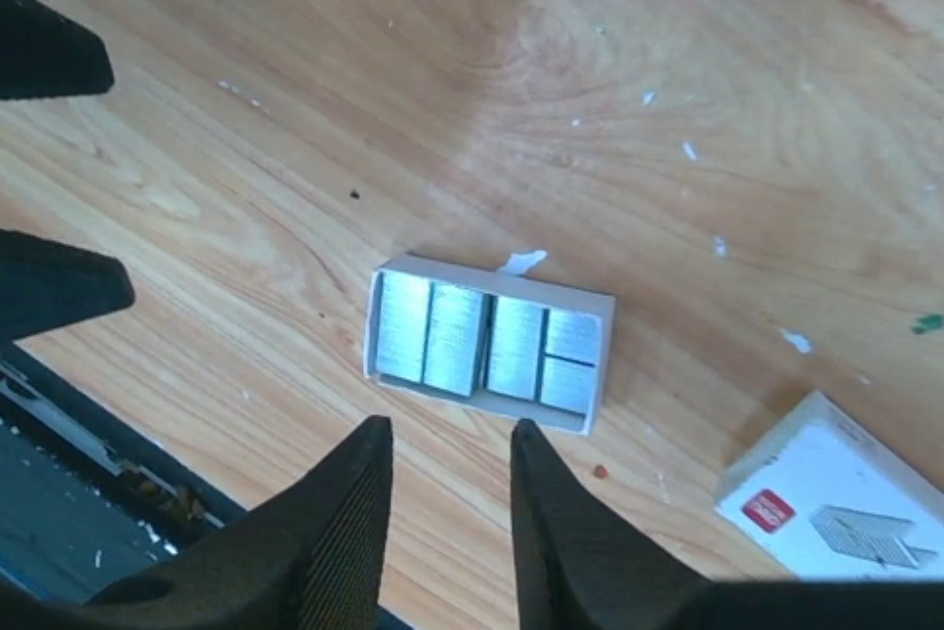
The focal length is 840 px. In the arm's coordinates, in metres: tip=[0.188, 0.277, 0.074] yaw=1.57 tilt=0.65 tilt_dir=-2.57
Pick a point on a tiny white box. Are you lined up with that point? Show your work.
Tiny white box: pixel (839, 509)
Spot straight below the gripper: (540, 343)
Error right in the image ≈ 0.067 m
Error up in the image ≈ -0.024 m
Image right, in the arm's axes = (cos(yaw), sin(yaw)) = (cos(1.57), sin(1.57)) = (0.001, 1.000)
Image up, in the arm's axes = (-sin(yaw), cos(yaw)) = (-1.000, 0.001)
Move = error right × image right + error up × image up = 0.067 × (0.001, 1.000) + (-0.024) × (-1.000, 0.001) = (0.024, 0.067) m
New position = tip + move = (0.188, 0.277) + (0.024, 0.067) = (0.212, 0.344) m
Distance to move = √(0.024² + 0.067²) = 0.071 m
Lined up (within 0.02 m)? 0.071 ≥ 0.02, so no
